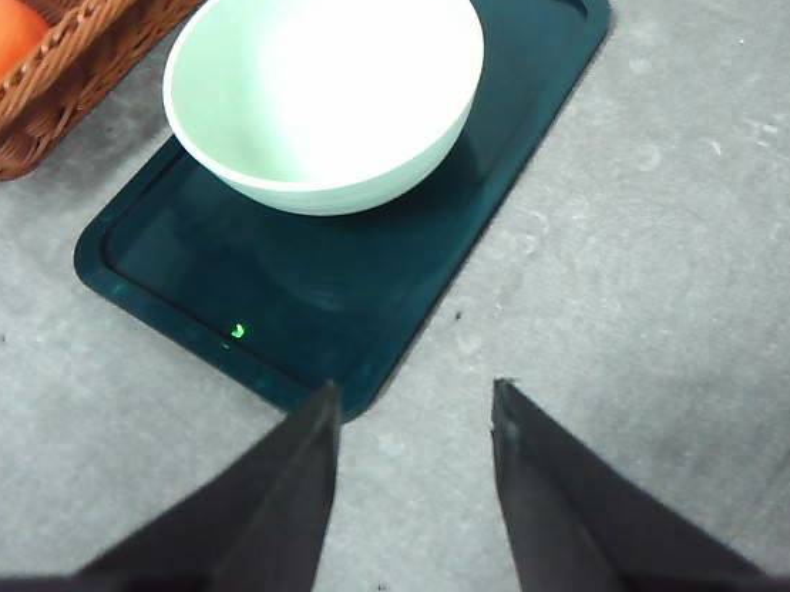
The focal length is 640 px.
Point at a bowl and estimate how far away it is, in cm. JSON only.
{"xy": [320, 80], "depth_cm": 31.9}
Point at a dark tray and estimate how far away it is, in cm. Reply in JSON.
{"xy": [289, 300], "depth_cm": 28.2}
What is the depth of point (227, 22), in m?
0.29
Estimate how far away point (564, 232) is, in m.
0.29
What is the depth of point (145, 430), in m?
0.27
